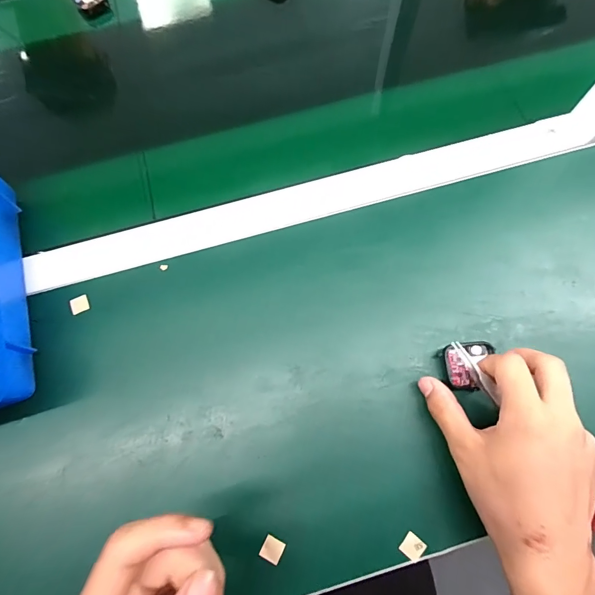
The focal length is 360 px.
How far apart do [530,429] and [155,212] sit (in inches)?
16.63

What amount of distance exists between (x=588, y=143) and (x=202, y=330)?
0.440m

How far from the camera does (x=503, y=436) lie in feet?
0.777

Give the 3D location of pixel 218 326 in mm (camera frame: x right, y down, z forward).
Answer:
(-75, 27, 336)

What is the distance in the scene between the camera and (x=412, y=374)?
30.7 cm

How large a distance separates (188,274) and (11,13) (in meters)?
0.845

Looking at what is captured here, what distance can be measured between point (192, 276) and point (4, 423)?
0.199m

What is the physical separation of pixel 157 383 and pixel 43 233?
0.663 ft

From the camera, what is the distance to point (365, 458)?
0.957 feet

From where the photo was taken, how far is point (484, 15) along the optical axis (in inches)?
39.84

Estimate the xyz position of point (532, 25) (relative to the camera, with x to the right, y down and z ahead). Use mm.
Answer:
(623, -721, 954)

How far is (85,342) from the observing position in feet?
1.075

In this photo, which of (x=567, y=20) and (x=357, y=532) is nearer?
(x=357, y=532)

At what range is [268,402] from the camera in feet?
1.003

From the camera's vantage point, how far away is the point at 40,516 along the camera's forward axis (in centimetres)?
28.3

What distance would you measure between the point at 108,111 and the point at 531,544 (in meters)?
1.189

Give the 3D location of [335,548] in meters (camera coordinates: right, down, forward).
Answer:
(0.029, 0.192, 0.269)

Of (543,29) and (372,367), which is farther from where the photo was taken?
(543,29)

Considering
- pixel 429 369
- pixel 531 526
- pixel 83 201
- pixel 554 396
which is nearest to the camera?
pixel 531 526

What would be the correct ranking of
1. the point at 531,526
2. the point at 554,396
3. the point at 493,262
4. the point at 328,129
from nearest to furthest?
the point at 531,526 → the point at 554,396 → the point at 493,262 → the point at 328,129

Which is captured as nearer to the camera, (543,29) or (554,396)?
(554,396)

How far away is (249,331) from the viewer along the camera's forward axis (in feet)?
1.086

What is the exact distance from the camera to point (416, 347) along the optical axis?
317 mm
